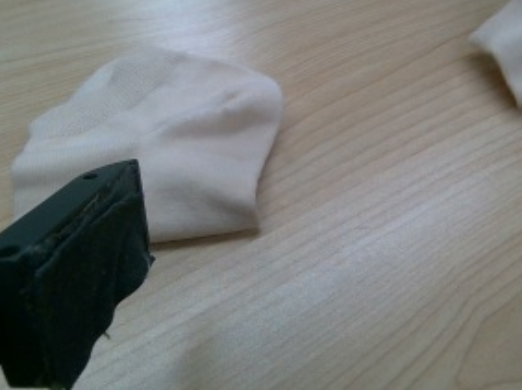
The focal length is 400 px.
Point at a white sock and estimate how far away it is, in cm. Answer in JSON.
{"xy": [174, 109], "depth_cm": 15.7}
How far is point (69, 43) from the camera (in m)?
0.20
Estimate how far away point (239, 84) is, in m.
0.17
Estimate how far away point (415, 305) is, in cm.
13.4
